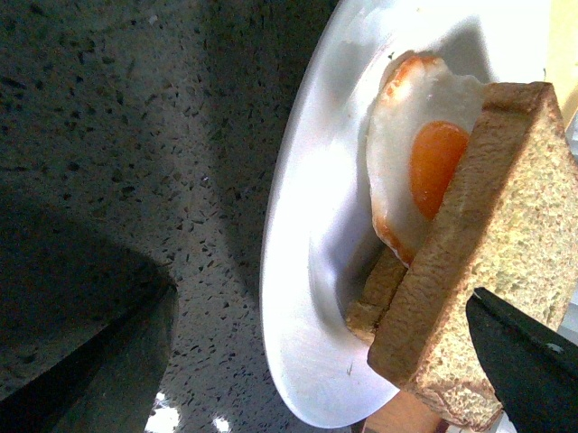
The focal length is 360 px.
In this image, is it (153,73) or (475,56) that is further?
(475,56)

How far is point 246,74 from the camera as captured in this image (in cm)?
9.5

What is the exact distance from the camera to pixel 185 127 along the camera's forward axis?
0.088 meters

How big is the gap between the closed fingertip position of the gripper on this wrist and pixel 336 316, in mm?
55

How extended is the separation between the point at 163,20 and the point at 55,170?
3.9 cm

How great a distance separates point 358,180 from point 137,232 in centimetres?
8.7

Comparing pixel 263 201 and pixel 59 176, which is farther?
pixel 263 201

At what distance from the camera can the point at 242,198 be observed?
0.357 feet

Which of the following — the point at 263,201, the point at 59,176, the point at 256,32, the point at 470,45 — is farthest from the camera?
the point at 470,45

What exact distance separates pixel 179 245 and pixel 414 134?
9.9 cm

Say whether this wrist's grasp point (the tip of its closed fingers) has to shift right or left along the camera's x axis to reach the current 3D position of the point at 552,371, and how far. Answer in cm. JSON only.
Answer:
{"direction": "right", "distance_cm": 4.5}

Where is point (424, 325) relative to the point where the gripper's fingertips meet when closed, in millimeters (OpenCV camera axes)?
(37, 13, 19)

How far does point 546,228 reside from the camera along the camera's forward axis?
15.2 cm

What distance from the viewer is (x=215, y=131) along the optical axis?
0.309ft

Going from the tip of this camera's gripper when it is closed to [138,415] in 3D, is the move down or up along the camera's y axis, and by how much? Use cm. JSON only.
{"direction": "down", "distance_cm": 2.3}

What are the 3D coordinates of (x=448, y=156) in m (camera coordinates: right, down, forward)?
(0.062, -0.025, 0.139)

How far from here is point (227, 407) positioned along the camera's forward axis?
0.136 m

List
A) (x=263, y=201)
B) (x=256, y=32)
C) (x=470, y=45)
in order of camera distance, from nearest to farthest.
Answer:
1. (x=256, y=32)
2. (x=263, y=201)
3. (x=470, y=45)

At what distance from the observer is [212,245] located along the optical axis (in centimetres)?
10.7

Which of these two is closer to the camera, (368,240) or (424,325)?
(424,325)

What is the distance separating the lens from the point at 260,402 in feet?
0.495

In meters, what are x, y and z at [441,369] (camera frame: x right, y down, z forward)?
(0.054, 0.052, 0.126)

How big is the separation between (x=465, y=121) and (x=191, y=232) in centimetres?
11.4

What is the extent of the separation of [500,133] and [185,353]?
130 millimetres

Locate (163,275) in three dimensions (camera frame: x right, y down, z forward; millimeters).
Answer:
(-34, 15, 99)

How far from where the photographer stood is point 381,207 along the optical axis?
0.140 metres
